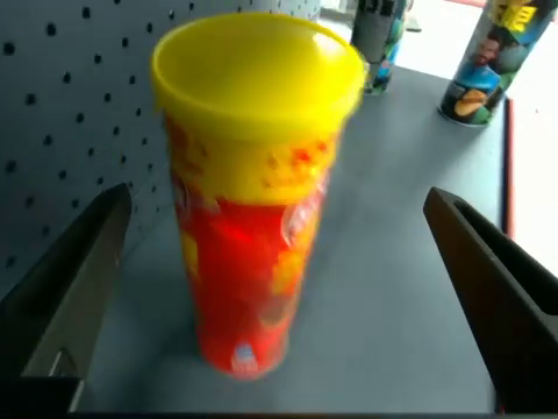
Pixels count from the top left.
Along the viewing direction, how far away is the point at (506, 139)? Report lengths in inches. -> Maybe 19.0 inches.
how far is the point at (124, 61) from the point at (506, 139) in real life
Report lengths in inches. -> roughly 17.6 inches
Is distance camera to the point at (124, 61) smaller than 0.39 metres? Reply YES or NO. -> YES.
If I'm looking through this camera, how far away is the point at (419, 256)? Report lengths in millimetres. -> The point at (419, 256) sits about 341 millimetres away.
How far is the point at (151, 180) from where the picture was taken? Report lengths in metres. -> Maybe 0.316 metres.
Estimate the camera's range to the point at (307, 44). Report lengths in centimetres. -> The point at (307, 44) sits about 13.7 centimetres away.
